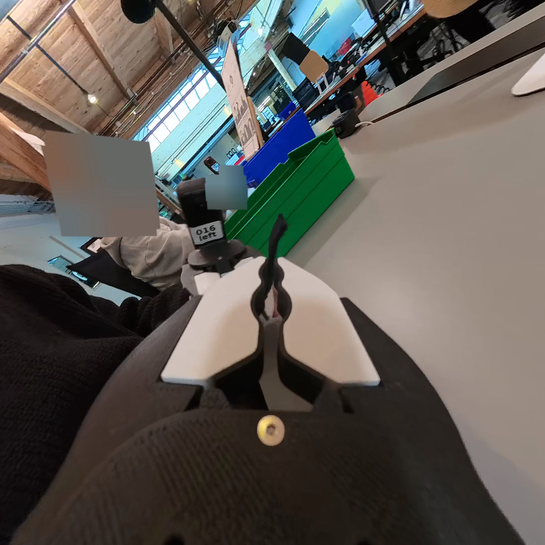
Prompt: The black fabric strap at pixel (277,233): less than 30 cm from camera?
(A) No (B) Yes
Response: (B)

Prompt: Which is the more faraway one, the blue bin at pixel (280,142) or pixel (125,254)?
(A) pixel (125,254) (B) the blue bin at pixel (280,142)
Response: (A)

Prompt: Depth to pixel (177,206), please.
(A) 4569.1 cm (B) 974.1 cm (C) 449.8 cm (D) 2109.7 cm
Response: (C)

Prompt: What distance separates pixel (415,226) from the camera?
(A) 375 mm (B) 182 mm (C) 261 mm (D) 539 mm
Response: (C)

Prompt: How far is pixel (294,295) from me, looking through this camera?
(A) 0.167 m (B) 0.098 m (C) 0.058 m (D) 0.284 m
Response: (B)

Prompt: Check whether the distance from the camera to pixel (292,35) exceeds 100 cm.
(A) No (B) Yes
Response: (B)

